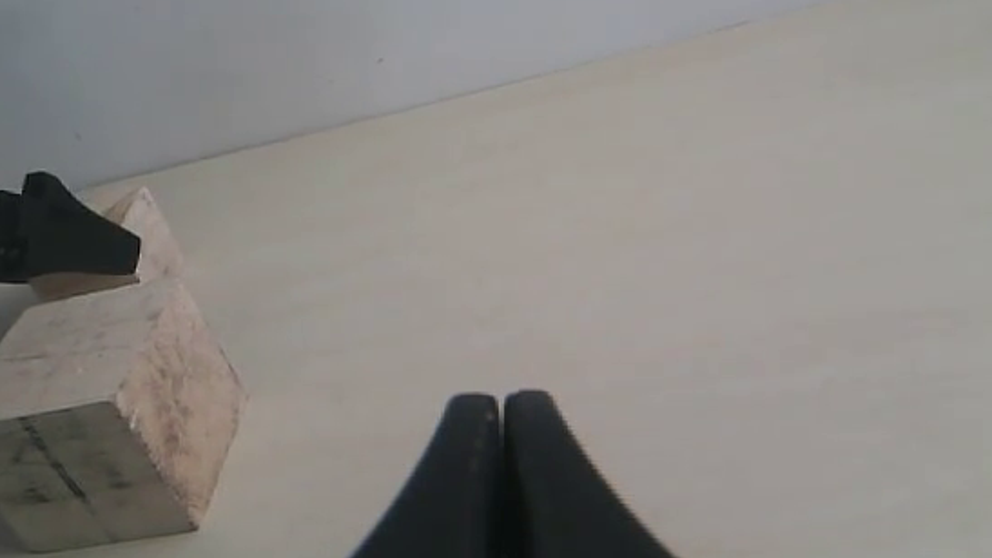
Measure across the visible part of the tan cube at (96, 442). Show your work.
Actual size ≈ 10.8 cm
Opposite edges: (68, 300), (116, 540)
Size in pixels = √((116 - 68)² + (540 - 300)²) = 245 px
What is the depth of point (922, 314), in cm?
38.2
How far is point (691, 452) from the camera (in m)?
0.351
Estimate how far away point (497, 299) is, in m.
0.463
